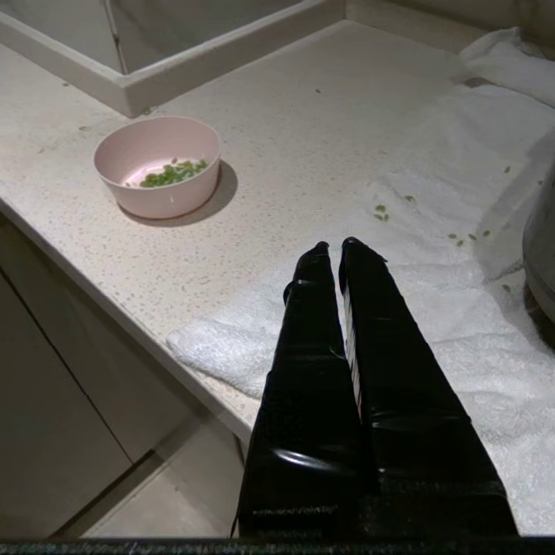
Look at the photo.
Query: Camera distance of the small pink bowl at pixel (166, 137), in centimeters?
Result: 51.5
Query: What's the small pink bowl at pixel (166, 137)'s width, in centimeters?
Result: 12.0
